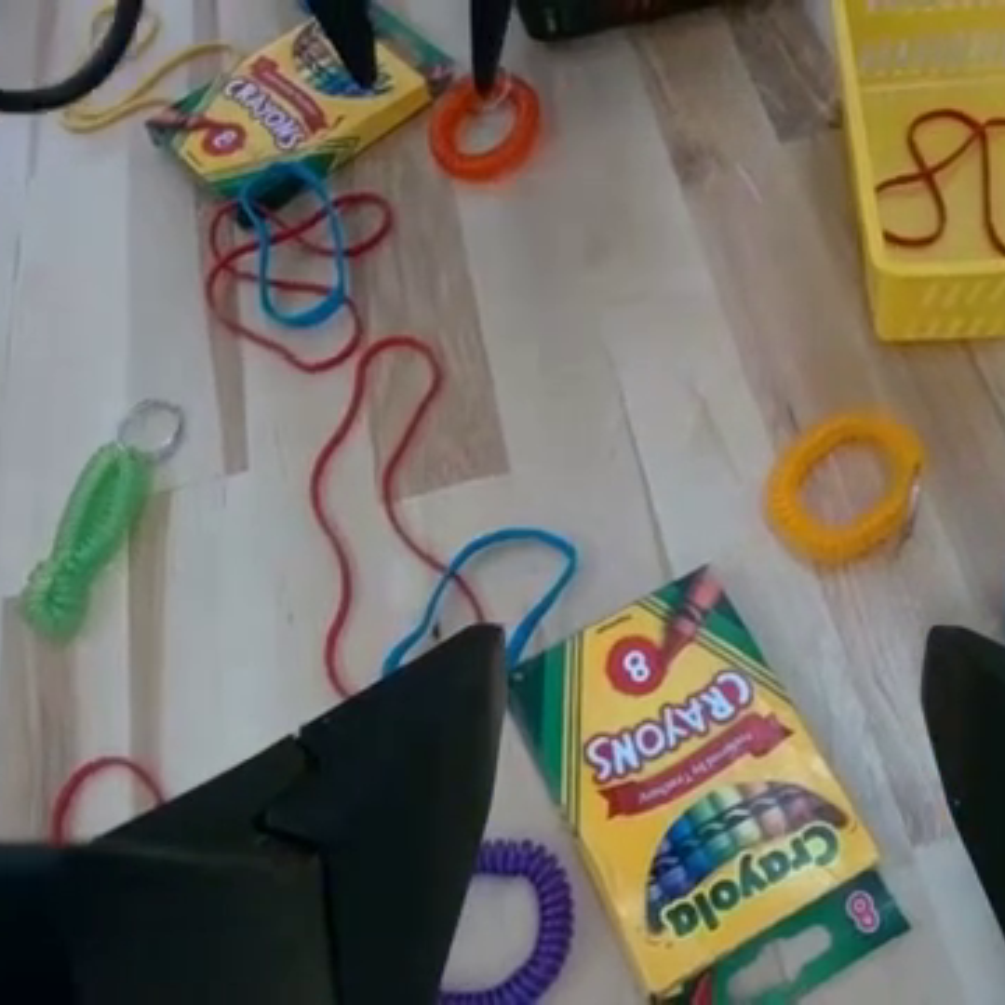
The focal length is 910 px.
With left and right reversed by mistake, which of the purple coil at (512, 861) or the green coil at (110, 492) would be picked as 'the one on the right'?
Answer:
The green coil
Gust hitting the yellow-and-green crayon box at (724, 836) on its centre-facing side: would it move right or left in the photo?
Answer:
Right
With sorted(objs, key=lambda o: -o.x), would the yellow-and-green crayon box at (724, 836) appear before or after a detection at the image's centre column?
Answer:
Before
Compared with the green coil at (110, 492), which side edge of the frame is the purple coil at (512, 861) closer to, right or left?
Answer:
Right
